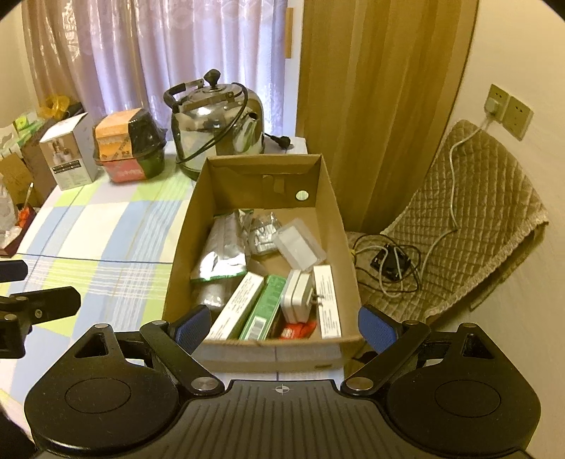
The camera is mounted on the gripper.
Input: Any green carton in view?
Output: yes
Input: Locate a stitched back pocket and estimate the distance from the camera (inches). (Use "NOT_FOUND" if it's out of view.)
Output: NOT_FOUND
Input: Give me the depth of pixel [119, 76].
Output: 43.9 inches
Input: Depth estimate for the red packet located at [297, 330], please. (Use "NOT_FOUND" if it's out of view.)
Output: 14.3 inches
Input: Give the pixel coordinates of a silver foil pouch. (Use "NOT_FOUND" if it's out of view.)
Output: [219, 254]
